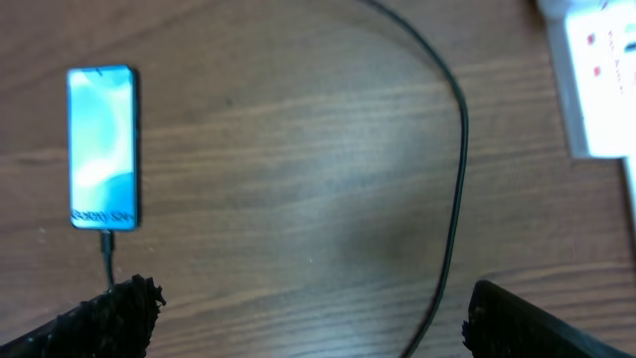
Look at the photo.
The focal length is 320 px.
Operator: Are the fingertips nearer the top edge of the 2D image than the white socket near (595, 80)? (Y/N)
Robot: N
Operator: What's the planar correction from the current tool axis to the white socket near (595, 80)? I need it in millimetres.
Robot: right: 190 millimetres, then up: 41 millimetres
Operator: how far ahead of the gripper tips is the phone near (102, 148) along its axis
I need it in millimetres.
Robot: about 221 millimetres
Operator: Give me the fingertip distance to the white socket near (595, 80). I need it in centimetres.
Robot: about 24.9 centimetres
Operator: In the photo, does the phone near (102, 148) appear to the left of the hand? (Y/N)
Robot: Y
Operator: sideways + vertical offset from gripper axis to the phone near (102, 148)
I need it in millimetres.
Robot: left: 208 millimetres, then down: 33 millimetres
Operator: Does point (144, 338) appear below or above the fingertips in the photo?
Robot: below
